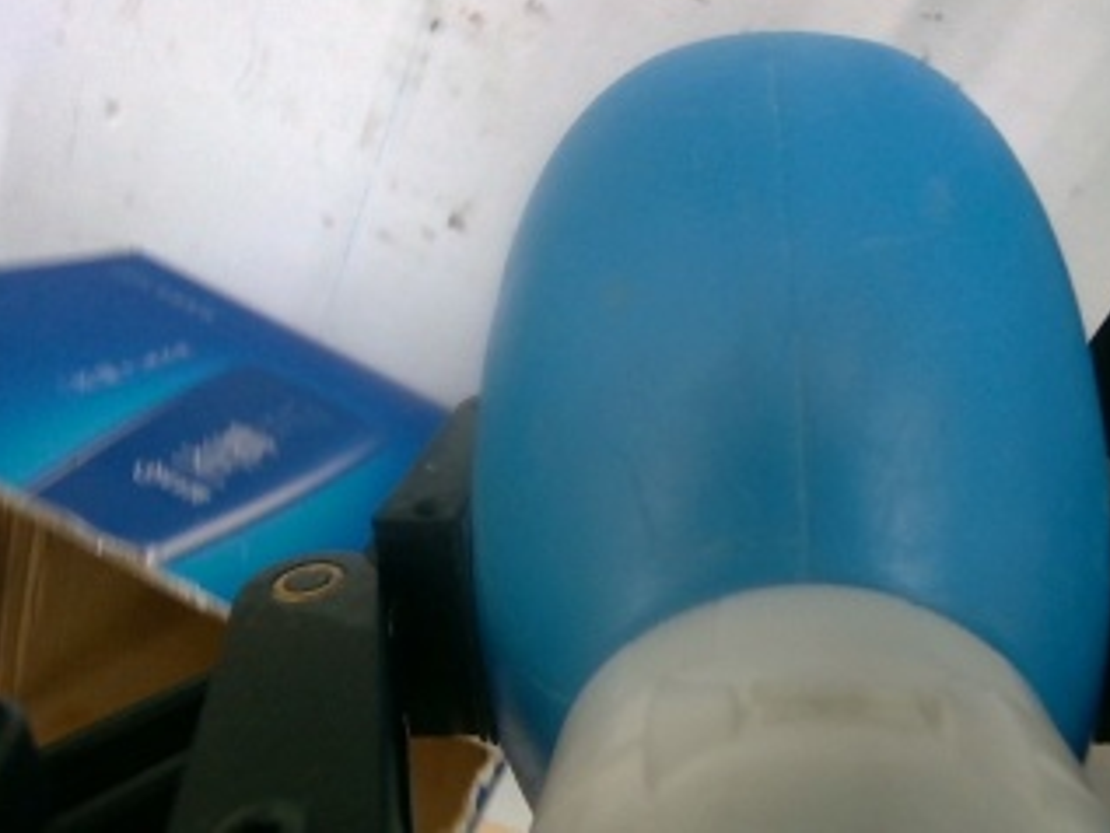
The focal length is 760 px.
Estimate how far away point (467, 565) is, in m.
0.078
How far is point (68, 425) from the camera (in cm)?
22.4
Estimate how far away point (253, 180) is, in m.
0.325
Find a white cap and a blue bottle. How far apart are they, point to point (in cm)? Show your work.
White cap: pixel (807, 708), depth ≈ 5.1 cm
Blue bottle: pixel (789, 505), depth ≈ 6.5 cm
Gap in the image plane ≈ 1.2 cm
Depth gap = 6.5 − 5.1 = 1.4 cm
Total distance = √(gap in the image plane² + depth gap²) = √(1.2² + 1.4²) = 1.8 cm
